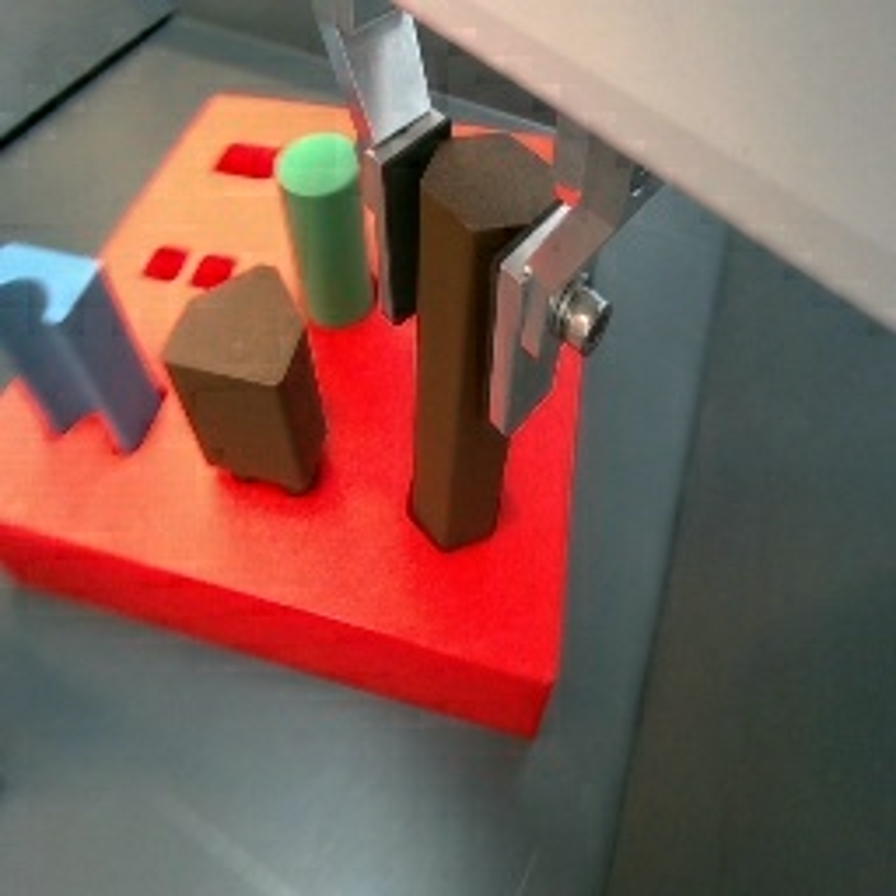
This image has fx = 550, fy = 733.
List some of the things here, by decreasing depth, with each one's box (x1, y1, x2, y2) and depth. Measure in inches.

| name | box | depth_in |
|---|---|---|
| green cylinder | [276, 133, 371, 329] | 8.2 |
| red board | [0, 98, 578, 735] | 7.3 |
| blue block | [0, 245, 161, 452] | 6.8 |
| brown pentagonal block | [164, 266, 326, 494] | 6.4 |
| brown pentagonal block | [410, 136, 553, 550] | 5.1 |

